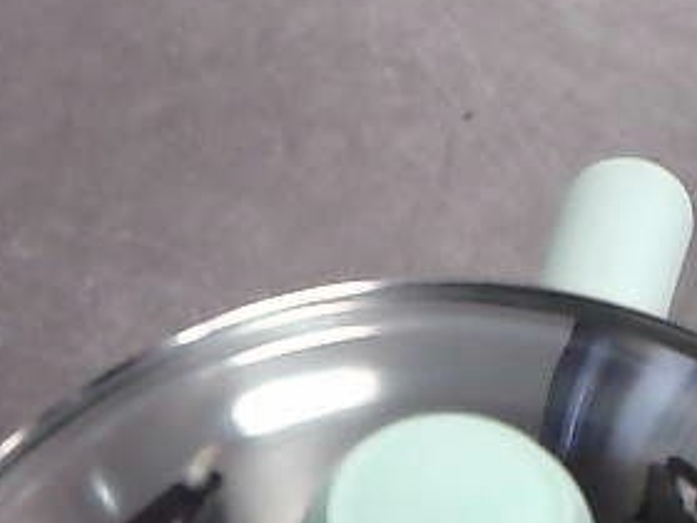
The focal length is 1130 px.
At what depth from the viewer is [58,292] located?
1.389 ft

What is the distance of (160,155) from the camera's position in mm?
485

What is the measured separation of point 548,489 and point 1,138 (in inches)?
16.60

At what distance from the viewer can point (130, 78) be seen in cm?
53.1

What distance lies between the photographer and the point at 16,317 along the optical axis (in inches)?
16.33

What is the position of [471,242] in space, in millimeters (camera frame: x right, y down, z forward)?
(48, -7, 437)

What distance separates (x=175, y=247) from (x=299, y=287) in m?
0.05

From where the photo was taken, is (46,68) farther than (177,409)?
Yes

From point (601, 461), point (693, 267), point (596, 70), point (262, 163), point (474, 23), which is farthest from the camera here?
point (474, 23)

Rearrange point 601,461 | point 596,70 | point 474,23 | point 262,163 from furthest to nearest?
point 474,23, point 596,70, point 262,163, point 601,461

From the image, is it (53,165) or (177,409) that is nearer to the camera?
(177,409)

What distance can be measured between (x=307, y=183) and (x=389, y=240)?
5.0 centimetres

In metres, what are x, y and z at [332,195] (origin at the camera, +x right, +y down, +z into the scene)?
(-0.007, -0.027, 0.462)

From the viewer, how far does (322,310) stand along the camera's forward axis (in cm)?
20.2

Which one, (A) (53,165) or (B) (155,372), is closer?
(B) (155,372)

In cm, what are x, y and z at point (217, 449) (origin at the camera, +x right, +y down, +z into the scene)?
(-2.2, 3.1, 19.1)

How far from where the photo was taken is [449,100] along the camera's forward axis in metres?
0.51

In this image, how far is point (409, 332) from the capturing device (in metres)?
0.20

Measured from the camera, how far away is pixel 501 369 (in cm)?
19.9

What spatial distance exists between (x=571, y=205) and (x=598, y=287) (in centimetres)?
3.3

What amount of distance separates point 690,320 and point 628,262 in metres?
0.18

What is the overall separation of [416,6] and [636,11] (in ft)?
0.37

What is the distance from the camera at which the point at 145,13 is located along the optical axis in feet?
1.89
